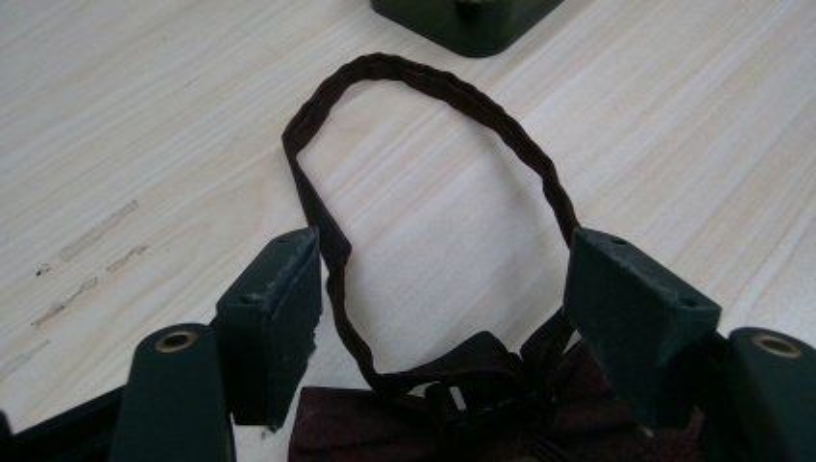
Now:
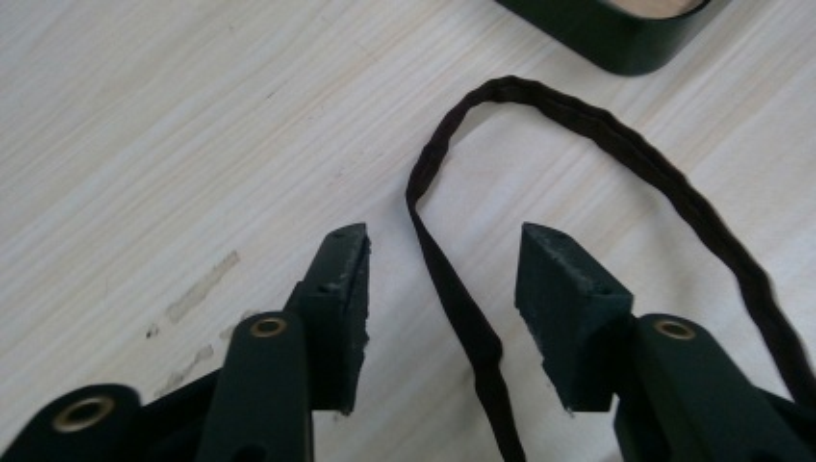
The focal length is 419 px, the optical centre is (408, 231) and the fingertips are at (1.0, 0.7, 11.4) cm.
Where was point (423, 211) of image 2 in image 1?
[302, 160]
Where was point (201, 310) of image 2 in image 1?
[93, 249]
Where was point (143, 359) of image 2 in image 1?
[29, 293]
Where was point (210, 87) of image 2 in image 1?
[138, 81]
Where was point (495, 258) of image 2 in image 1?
[358, 191]
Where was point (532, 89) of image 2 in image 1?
[395, 63]
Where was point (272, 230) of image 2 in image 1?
[171, 181]
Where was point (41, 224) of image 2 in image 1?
out of view
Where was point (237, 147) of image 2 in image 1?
[153, 122]
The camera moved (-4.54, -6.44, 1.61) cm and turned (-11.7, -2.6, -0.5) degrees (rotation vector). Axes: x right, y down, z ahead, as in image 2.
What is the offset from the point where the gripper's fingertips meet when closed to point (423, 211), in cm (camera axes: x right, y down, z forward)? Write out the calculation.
Match in image 1: (302, 160)
Lens distortion: small
Without the rotation = (302, 160) rotated by (11.7, 2.6, 0.5) degrees = (318, 68)
Shift in y = 68 - 211 = -143 px
Pixels from centre = 68 - 231 = -163 px
Depth = (focal length * move down - pixels from centre * move ahead) / shift = (419 * (-6.44) - (-163) * 1.61) / (-143) = (-2698.36 - (-262.43)) / (-143) = -2435.93 / (-143) = 17.0 cm
Right of the camera = (x - centre x) * depth / focal length = (423 - 408) * 17.0 / 419 = 0.6 cm
Down from the camera = (y - centre y) * depth / focal length = (211 - 231) * 17.0 / 419 = -0.8 cm
From the fingertips = (right, down, depth) - fingertips = (0.6, -0.8, 17.0) - (1.0, 0.7, 11.4) = (-0.4, -1.5, 5.6) cm
Would the fingertips close on that exact spot? no
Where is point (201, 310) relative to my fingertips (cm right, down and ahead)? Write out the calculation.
Match in image 1: (93, 249)
Lens distortion: small
Without the rotation = (93, 249) rotated by (11.7, 2.6, 0.5) degrees = (118, 161)
Shift in y = 161 - 310 = -149 px
Pixels from centre = 161 - 231 = -70 px
Depth = (focal length * move down - pixels from centre * move ahead) / shift = (419 * (-6.44) - (-70) * 1.61) / (-149) = (-2698.36 - (-112.7)) / (-149) = -2585.66 / (-149) = 17.4 cm
Right of the camera = (x - centre x) * depth / focal length = (201 - 408) * 17.4 / 419 = -8.6 cm
Down from the camera = (y - centre y) * depth / focal length = (310 - 231) * 17.4 / 419 = 3.3 cm
From the fingertips = (right, down, depth) - fingertips = (-8.6, 3.3, 17.4) - (1.0, 0.7, 11.4) = (-9.6, 2.6, 6.0) cm
Would the fingertips close on that exact spot? no
